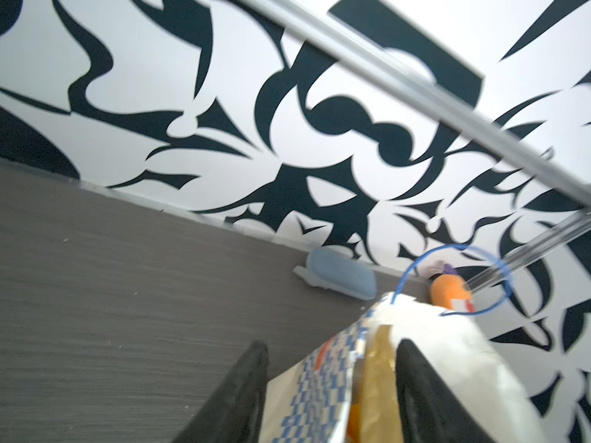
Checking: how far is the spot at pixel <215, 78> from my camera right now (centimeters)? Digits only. 39.6
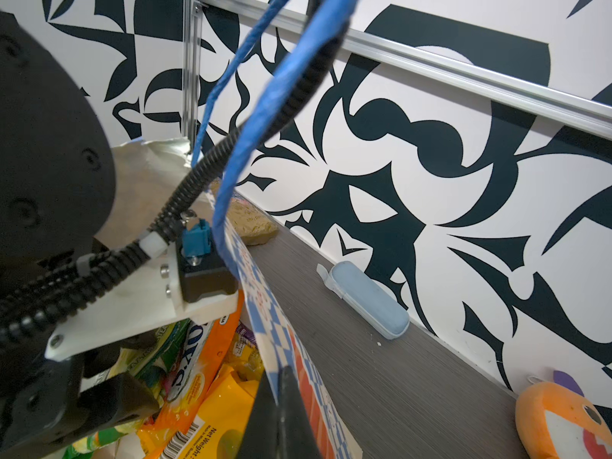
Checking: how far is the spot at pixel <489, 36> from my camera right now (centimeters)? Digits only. 39.2
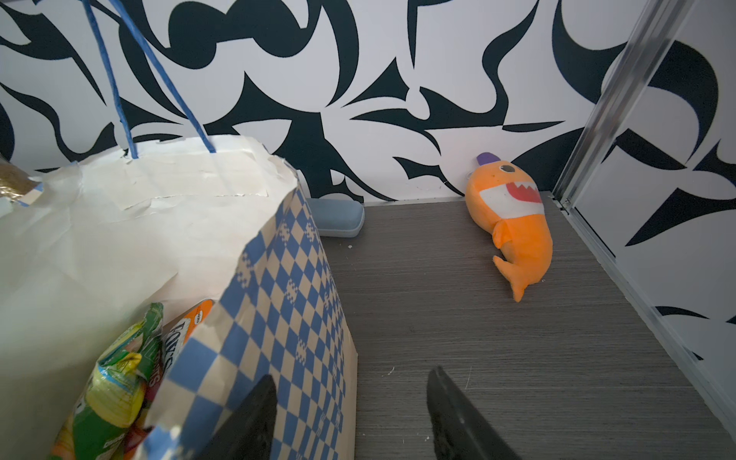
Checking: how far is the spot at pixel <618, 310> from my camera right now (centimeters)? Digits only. 34.1
